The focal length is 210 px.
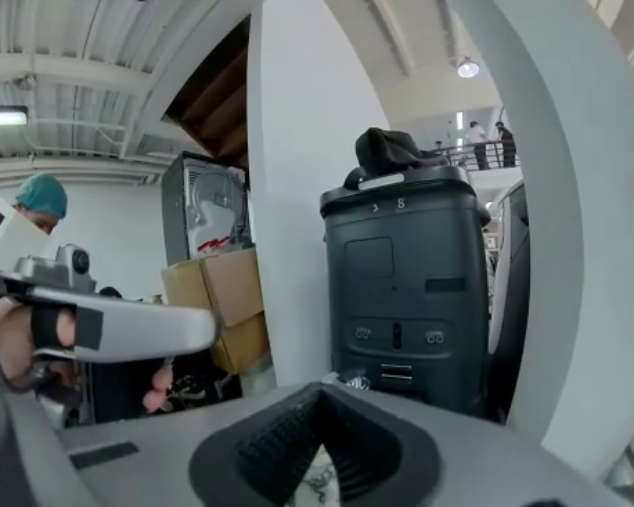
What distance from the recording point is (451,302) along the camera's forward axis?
0.507 meters

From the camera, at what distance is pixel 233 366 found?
701mm

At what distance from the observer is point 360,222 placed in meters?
0.647

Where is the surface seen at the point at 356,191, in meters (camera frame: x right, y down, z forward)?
(0.112, -0.180, 0.595)

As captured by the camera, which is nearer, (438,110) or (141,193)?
(141,193)

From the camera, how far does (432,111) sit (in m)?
4.287

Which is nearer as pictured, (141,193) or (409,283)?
(409,283)

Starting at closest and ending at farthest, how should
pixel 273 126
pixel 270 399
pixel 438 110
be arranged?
pixel 270 399 < pixel 273 126 < pixel 438 110

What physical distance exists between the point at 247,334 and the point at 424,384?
2.183ft

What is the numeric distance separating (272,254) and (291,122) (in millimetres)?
635

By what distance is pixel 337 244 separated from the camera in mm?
709

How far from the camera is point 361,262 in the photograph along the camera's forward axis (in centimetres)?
64.4

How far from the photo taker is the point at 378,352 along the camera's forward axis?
0.611 meters

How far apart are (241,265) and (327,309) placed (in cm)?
47.2

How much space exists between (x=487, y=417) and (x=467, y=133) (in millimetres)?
6022

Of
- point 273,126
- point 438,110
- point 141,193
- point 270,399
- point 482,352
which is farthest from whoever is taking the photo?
point 438,110

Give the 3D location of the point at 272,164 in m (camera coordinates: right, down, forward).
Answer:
(-0.175, -0.351, 0.798)

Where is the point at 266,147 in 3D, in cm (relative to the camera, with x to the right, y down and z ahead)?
(-19.6, -41.5, 78.1)

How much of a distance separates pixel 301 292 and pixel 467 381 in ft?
2.276

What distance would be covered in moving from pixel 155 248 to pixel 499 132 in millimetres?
7300

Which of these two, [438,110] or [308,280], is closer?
[308,280]

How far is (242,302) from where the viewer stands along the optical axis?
74.0 cm

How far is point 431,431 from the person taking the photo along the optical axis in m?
0.049
